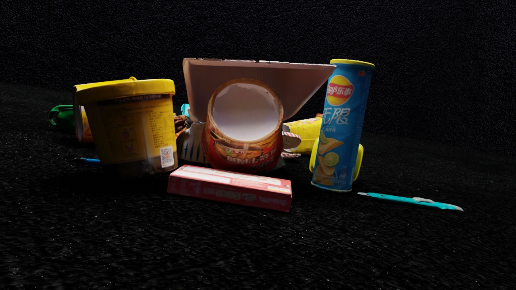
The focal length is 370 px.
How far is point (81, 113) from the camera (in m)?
0.656
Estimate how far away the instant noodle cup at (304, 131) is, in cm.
99.2
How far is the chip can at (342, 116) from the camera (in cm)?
61.4
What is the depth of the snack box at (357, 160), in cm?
70.0
